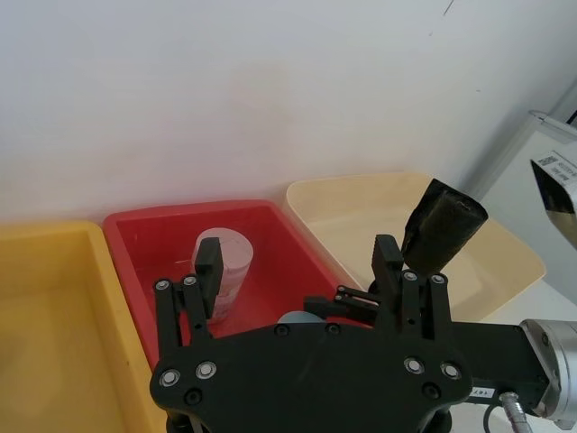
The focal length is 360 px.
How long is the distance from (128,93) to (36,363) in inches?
8.44

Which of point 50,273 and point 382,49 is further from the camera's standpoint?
point 382,49

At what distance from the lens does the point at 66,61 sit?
226 millimetres

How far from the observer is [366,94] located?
45.9 centimetres

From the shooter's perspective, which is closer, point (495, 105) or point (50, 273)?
point (50, 273)

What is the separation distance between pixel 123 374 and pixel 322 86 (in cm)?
33.6

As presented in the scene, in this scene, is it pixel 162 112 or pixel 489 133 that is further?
pixel 489 133

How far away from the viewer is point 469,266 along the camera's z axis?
0.627m

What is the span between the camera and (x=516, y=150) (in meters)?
0.906

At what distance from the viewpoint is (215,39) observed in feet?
0.927

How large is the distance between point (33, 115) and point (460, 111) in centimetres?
65.3

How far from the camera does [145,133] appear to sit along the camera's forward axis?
291mm

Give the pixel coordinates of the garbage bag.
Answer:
[442,226]

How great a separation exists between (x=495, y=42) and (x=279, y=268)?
511mm

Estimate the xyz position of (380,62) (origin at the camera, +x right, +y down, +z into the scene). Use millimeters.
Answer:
(114, -191, 437)

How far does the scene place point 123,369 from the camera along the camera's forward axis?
0.806 ft

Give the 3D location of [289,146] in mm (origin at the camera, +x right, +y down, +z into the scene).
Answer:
(2, -84, 423)

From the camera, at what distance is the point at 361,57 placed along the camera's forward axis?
410 mm
